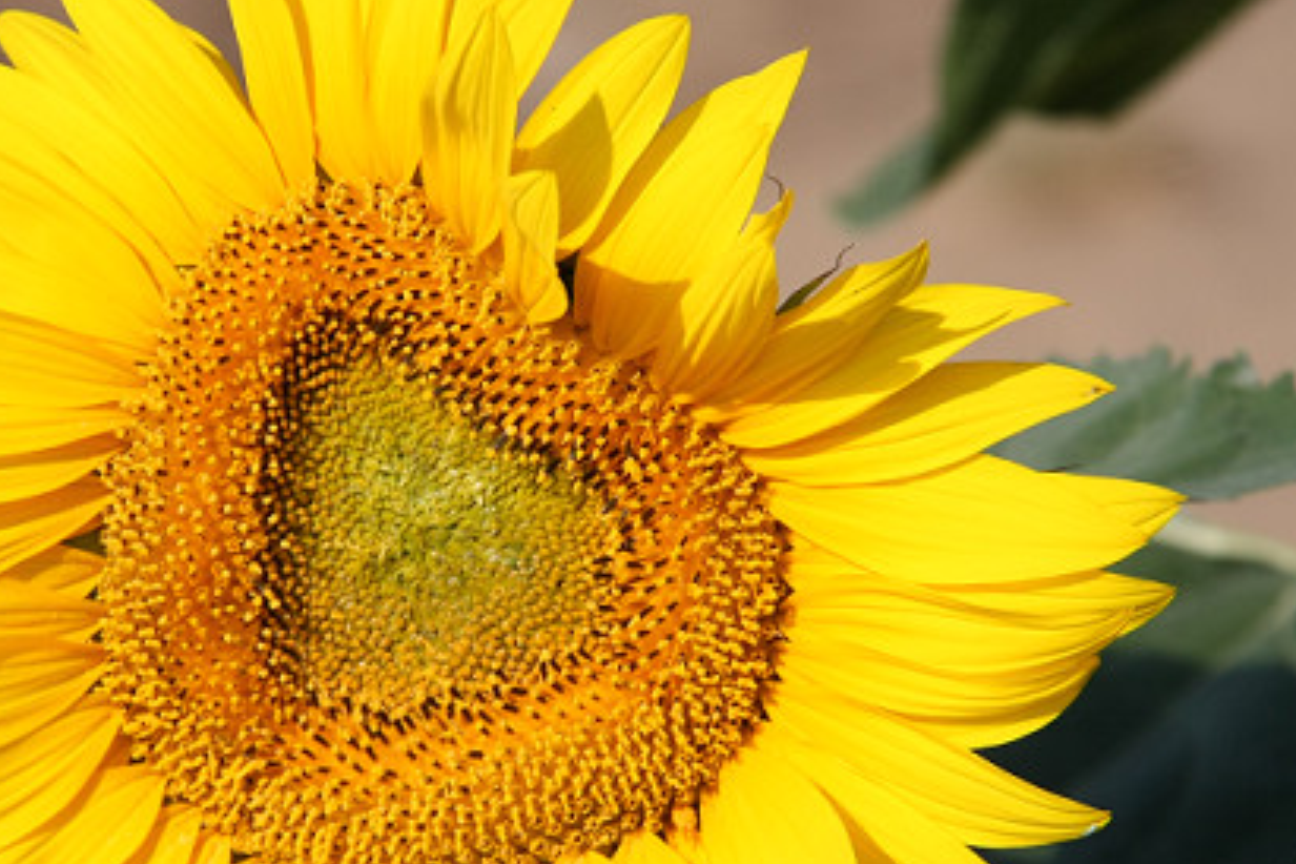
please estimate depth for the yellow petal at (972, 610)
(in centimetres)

46.0 cm

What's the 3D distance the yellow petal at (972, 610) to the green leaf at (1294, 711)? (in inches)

6.5 in

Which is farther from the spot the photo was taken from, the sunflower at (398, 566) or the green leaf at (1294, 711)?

the green leaf

